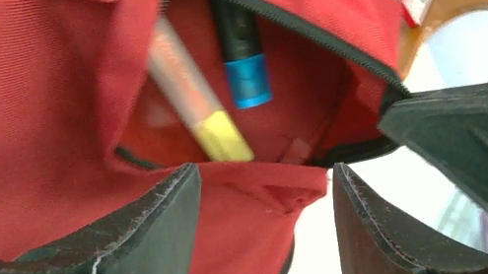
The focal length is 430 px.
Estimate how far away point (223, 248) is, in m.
0.268
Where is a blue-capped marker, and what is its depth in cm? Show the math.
Pixel: (244, 70)
Opposite edges: (223, 53), (261, 45)
Apparent size = √((261 - 223)² + (53 - 45)²) = 39 px
Physical size ≈ 2.5 cm
Depth = focal length · physical size / apparent size = 430 · 2.5 / 39 = 27.6 cm
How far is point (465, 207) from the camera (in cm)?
62.6
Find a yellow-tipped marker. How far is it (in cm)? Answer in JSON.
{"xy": [204, 114], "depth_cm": 24.9}
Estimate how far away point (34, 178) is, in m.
0.191
